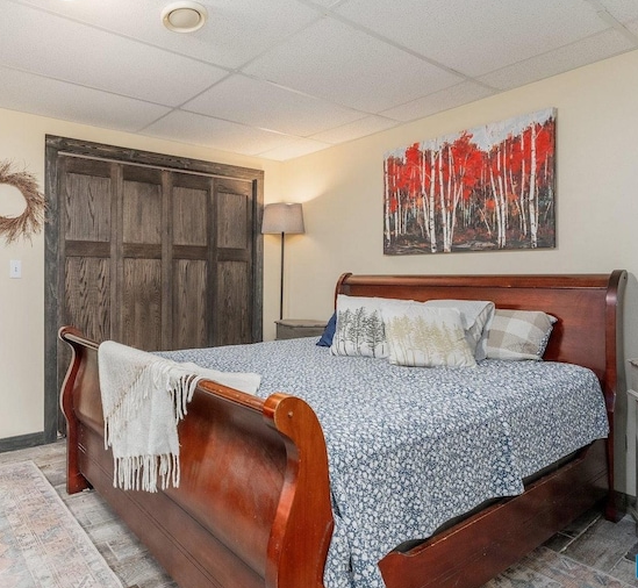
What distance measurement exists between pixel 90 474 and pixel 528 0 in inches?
116

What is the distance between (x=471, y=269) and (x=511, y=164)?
26.4 inches

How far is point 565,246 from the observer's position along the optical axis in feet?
8.63

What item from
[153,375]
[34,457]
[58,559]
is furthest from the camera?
[34,457]

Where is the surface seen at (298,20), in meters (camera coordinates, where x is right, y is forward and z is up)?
(-0.09, 2.05, 1.19)

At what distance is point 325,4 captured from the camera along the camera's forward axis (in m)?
1.93

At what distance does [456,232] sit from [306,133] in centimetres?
142

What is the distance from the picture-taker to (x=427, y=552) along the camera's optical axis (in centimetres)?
144

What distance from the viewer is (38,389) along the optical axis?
3.36m

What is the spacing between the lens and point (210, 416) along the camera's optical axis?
1.55m

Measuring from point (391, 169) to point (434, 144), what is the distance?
15.2 inches

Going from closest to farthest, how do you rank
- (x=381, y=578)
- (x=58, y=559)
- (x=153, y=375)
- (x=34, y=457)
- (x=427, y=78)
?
(x=381, y=578) < (x=153, y=375) < (x=58, y=559) < (x=427, y=78) < (x=34, y=457)

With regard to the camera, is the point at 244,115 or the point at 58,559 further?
the point at 244,115

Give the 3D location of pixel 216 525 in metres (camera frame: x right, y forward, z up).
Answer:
(-0.29, 1.40, -0.66)

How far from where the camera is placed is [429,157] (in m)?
3.24

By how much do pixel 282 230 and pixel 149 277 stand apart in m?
1.16

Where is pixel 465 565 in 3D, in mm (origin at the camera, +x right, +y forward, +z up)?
(474, 1597, -877)

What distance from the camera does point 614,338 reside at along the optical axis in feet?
7.49

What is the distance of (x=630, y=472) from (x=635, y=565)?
59 cm

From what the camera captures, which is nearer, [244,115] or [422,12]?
[422,12]

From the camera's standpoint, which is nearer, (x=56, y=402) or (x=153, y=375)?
(x=153, y=375)

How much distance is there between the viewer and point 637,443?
2171 millimetres

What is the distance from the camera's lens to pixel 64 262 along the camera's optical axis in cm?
342
